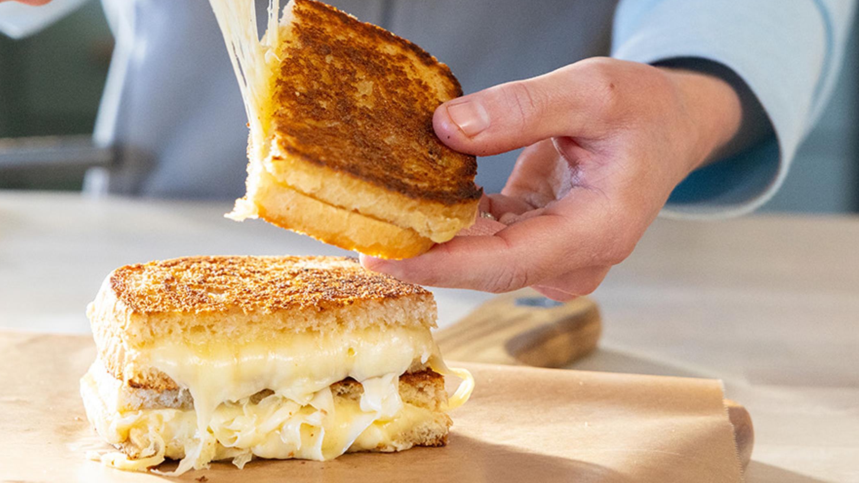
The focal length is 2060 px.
How much length does the sandwich bottom half at (265, 421) have? No need to be exact.
About 12 cm.
i need the depth for the sandwich bottom half at (265, 421)
No need to be exact.
About 71 cm.
